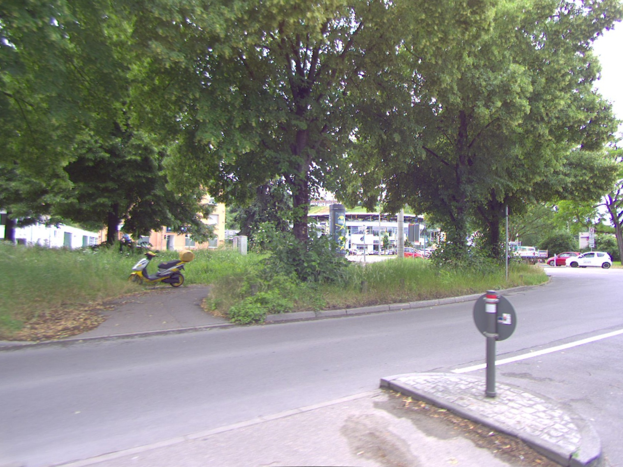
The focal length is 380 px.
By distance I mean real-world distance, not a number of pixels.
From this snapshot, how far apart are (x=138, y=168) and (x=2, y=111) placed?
1200 centimetres

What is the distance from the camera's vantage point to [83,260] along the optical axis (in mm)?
11668

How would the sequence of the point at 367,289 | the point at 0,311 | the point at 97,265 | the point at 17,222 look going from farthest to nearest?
the point at 17,222 > the point at 97,265 > the point at 367,289 > the point at 0,311

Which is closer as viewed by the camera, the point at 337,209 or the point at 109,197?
the point at 109,197

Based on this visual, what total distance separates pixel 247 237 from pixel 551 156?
20756 mm

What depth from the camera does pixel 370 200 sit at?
18.7 meters

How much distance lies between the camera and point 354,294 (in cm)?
967

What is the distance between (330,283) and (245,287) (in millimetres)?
2229

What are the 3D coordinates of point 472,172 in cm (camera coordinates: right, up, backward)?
(651, 237, -1542)

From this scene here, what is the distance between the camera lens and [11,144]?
11289 millimetres

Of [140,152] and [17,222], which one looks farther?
[17,222]

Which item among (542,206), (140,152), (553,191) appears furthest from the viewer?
(542,206)

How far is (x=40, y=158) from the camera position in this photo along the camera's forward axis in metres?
11.2

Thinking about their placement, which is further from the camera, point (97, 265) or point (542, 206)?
point (542, 206)

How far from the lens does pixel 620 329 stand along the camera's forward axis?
21.5ft

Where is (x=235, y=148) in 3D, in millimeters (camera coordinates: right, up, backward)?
(-1687, 1830, -8584)

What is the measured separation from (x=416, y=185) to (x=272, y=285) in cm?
1028

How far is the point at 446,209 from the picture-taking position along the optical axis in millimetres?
15681

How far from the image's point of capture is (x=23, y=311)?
287 inches

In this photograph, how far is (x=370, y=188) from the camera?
16.7 m

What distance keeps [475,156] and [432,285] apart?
7.82m

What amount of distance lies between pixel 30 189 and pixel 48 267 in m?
12.3

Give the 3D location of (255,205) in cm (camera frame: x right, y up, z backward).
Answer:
(-404, 193, -2774)
